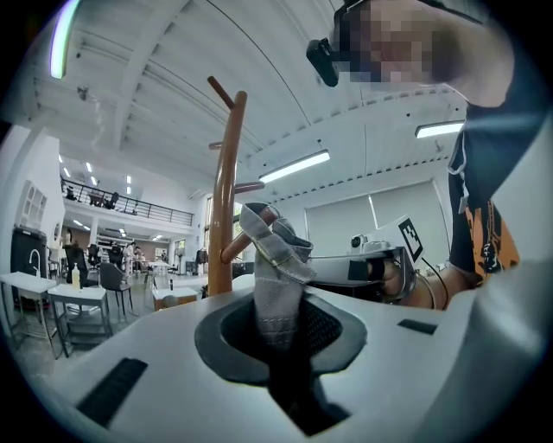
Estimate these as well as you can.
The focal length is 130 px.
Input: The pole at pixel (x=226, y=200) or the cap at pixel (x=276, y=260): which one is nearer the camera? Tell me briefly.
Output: The cap is nearer the lens.
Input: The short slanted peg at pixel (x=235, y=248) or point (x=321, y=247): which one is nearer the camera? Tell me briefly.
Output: The short slanted peg at pixel (x=235, y=248) is nearer the lens.
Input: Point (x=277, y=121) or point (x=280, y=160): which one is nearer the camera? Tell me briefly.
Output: Point (x=277, y=121) is nearer the lens.
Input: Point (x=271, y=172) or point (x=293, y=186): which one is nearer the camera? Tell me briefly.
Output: Point (x=271, y=172) is nearer the lens.
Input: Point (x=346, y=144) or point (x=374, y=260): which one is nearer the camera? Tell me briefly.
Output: Point (x=374, y=260) is nearer the lens.
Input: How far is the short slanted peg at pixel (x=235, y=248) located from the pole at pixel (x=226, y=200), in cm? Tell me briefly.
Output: 8 centimeters
